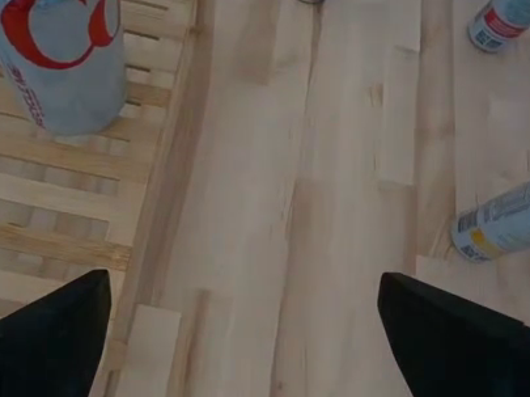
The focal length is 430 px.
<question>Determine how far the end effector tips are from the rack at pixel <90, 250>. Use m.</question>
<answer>0.153</answer>
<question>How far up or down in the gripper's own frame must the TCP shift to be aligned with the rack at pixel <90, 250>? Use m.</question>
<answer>down: 0.042</answer>
